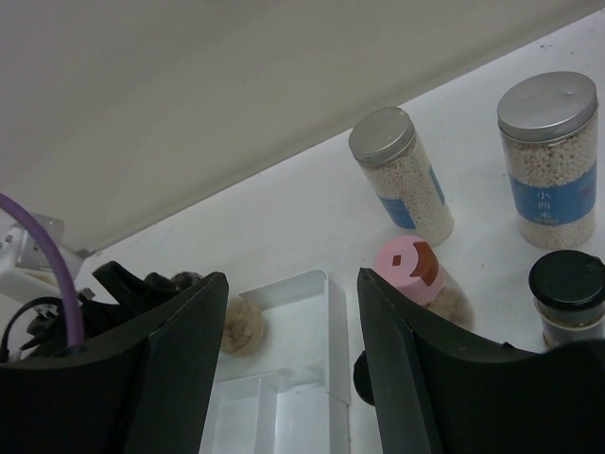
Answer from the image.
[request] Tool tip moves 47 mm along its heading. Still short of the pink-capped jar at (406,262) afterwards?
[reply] yes
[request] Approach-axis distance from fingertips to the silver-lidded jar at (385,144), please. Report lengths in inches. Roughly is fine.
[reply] Around 7 in to go.
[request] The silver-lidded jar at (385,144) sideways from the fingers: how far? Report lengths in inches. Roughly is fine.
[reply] 3 in right or so.
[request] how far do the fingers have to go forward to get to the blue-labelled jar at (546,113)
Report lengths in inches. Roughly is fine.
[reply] 5 in forward.
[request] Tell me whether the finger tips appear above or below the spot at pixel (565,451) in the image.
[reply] The finger tips appear above the spot at pixel (565,451) in the image.
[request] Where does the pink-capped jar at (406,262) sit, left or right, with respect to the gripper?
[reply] Easy: right.
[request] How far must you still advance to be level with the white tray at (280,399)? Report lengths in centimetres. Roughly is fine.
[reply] 3 cm or so.
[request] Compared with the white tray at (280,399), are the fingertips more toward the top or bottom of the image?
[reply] The fingertips are nearer the top of the image than the white tray at (280,399).
